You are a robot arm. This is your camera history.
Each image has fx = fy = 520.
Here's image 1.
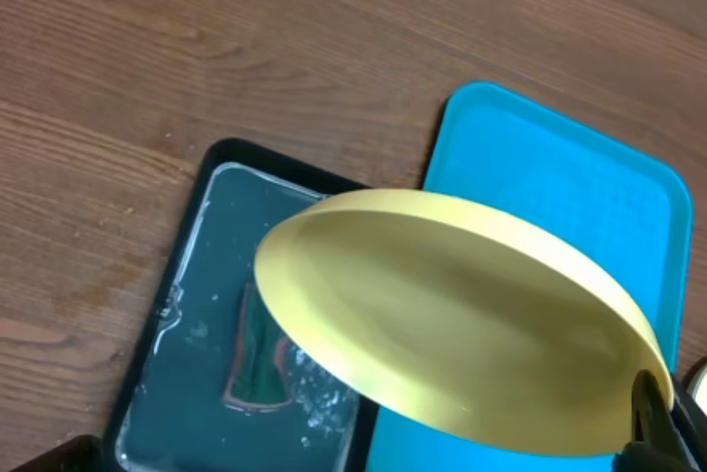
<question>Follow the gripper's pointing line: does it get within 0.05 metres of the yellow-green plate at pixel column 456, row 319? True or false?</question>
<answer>False.</answer>
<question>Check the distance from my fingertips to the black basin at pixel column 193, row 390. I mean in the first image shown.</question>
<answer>It's 0.331 metres.</answer>
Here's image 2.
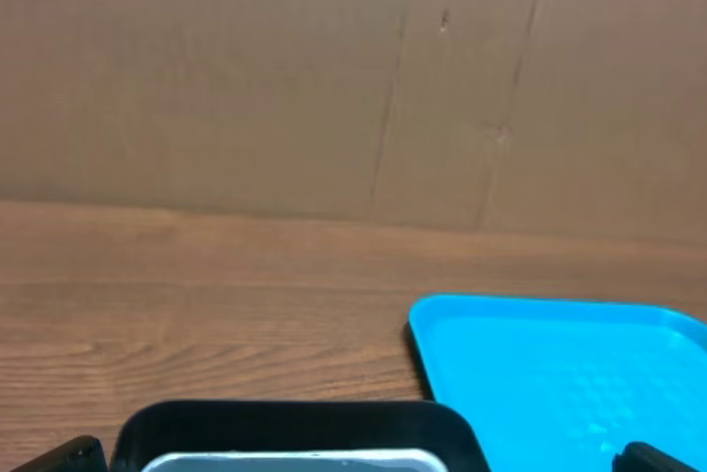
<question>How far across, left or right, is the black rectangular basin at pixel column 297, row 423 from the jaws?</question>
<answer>0.036 metres to the left or so.</answer>
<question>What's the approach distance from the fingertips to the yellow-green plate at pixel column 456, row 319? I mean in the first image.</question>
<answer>Approximately 0.143 metres.</answer>
